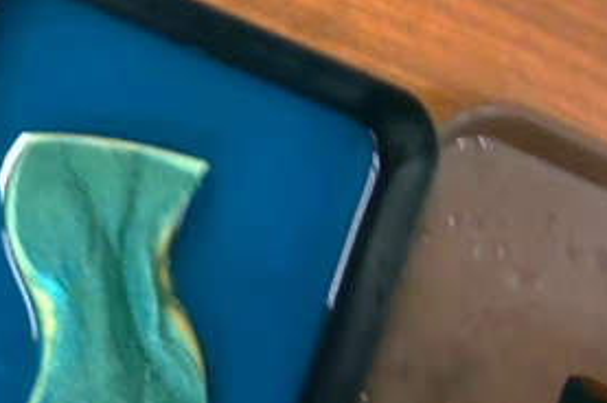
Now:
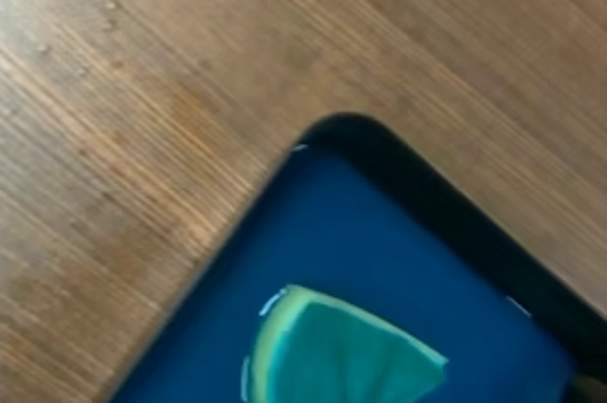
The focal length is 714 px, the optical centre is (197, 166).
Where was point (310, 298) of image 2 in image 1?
[31, 141]
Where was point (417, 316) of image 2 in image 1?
[185, 132]
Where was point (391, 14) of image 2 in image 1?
out of view
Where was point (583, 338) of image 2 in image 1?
[362, 101]
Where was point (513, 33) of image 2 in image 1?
out of view
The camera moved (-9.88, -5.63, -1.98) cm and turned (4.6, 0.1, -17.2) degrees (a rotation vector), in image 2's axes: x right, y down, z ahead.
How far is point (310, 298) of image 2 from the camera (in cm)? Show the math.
Match in image 1: (31, 141)
Lens distortion: small
With the camera's turn undone = (31, 141) rotated by (-4.6, -0.1, 17.2) degrees = (36, 149)
Parallax in x = 36 - 310 = -274 px
Pixels from centre = 36 - 197 = -161 px
Depth = (focal length * move right - pixels from centre * move ahead) / parallax = (714 * (-9.88) - (-161) * (-1.98)) / (-274) = (-7054.32 - 318.78) / (-274) = -7373.1 / (-274) = 26.9 cm
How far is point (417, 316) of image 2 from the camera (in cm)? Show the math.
Match in image 1: (185, 132)
Lens distortion: small
With the camera's turn undone = (185, 132) rotated by (-4.6, -0.1, 17.2) degrees = (186, 186)
Parallax in x = 186 - 417 = -231 px
Pixels from centre = 186 - 197 = -11 px
Depth = (focal length * move right - pixels from centre * move ahead) / parallax = (714 * (-9.88) - (-11) * (-1.98)) / (-231) = (-7054.32 - 21.78) / (-231) = -7076.1 / (-231) = 30.6 cm
